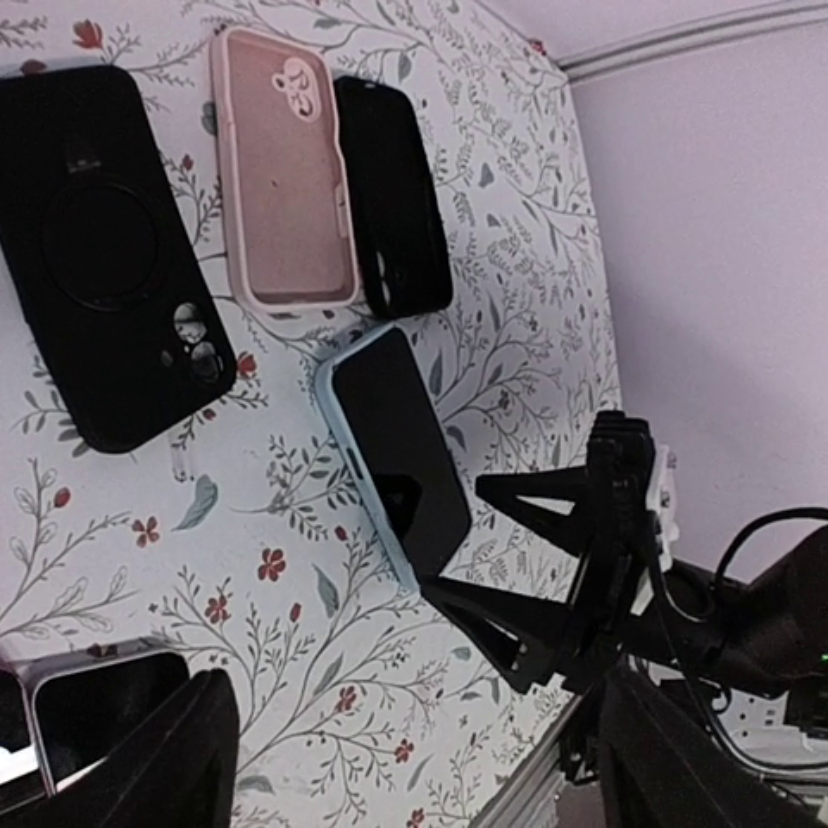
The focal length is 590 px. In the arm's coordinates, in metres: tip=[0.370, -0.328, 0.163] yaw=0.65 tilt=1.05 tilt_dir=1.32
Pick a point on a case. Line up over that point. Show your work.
Case: pixel (285, 190)
Going straight down, the gripper lands at: (72, 579)
Gap right in the picture ≈ 0.092 m
Gap up in the picture ≈ 0.182 m
Picture right, in the arm's axes = (cos(yaw), sin(yaw)) = (cos(0.65), sin(0.65)) = (0.796, 0.605)
Picture up, in the arm's axes = (-sin(yaw), cos(yaw)) = (-0.605, 0.796)
Move = gap right × picture right + gap up × picture up = 0.092 × (0.796, 0.605) + 0.182 × (-0.605, 0.796) = (-0.037, 0.201) m
Target = tip + move = (0.370, -0.328) + (-0.037, 0.201) = (0.333, -0.127) m
Length of the move = √((-0.037)² + 0.201²) = 0.204 m
Lined up before moving (within 0.02 m)? 0.204 ≥ 0.02, so no
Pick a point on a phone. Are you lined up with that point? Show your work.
Phone: pixel (373, 397)
Going straight down, the gripper lands at: (72, 579)
Gap right in the picture ≈ 0.155 m
Gap up in the picture ≈ 0.083 m
Picture right, in the arm's axes = (cos(yaw), sin(yaw)) = (cos(0.65), sin(0.65)) = (0.796, 0.605)
Picture up, in the arm's axes = (-sin(yaw), cos(yaw)) = (-0.605, 0.796)
Move = gap right × picture right + gap up × picture up = 0.155 × (0.796, 0.605) + 0.083 × (-0.605, 0.796) = (0.073, 0.160) m
Target = tip + move = (0.370, -0.328) + (0.073, 0.160) = (0.443, -0.168) m
Length of the move = √(0.073² + 0.160²) = 0.176 m
Lined up (within 0.02 m)? 0.176 ≥ 0.02, so no
